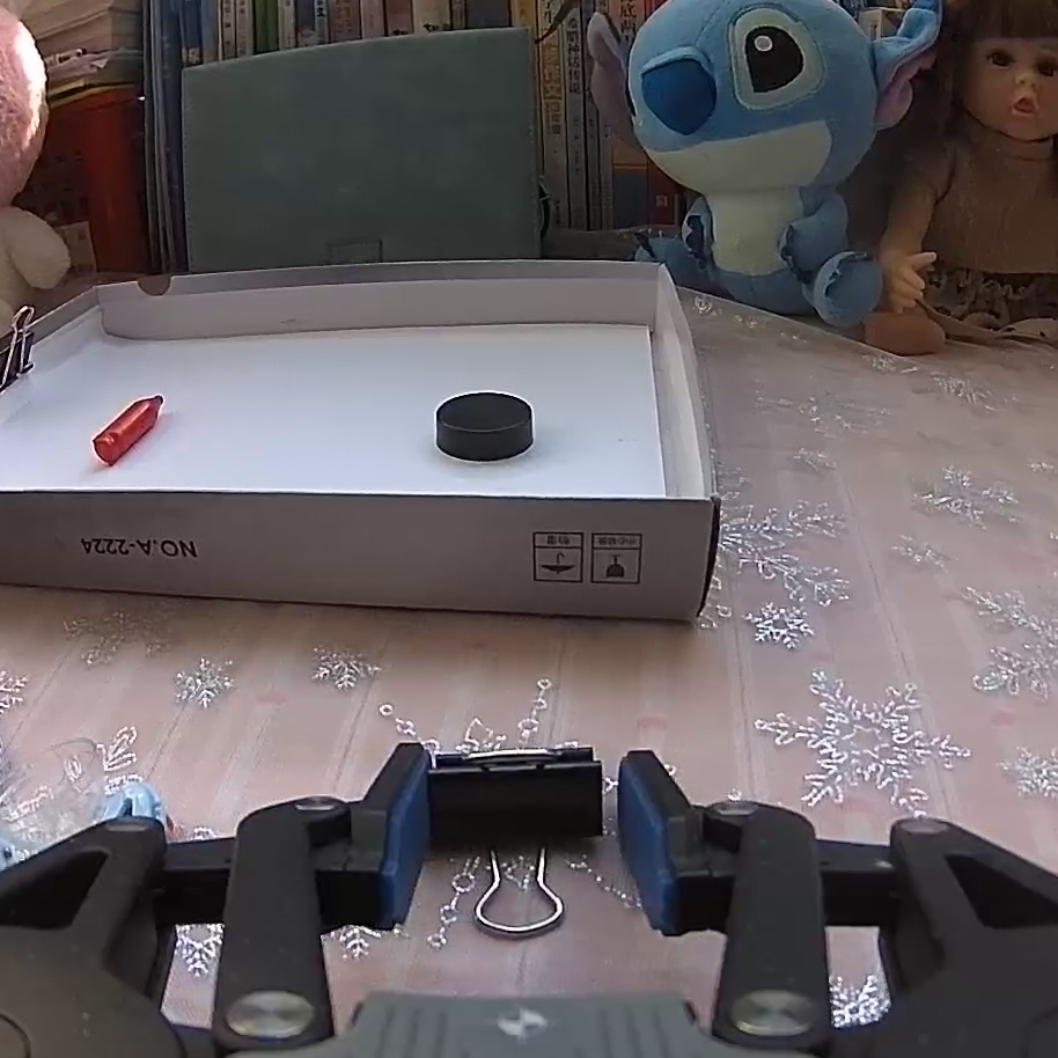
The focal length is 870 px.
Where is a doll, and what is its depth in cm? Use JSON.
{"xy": [1012, 158], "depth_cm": 37.8}
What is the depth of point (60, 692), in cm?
19.7
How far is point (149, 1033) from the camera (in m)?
0.051
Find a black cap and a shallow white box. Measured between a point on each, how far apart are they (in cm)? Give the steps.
Black cap: at (485, 427), depth ≈ 28.6 cm
Shallow white box: at (259, 563), depth ≈ 21.9 cm
Difference across the image ≈ 7.2 cm
Depth difference = 28.6 - 21.9 = 6.7 cm
Distance = sqrt(difference across the image^2 + depth difference^2) = sqrt(7.2^2 + 6.7^2) = 9.8 cm
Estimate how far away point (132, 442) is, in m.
0.305
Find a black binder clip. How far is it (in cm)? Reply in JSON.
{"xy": [516, 800], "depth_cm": 15.0}
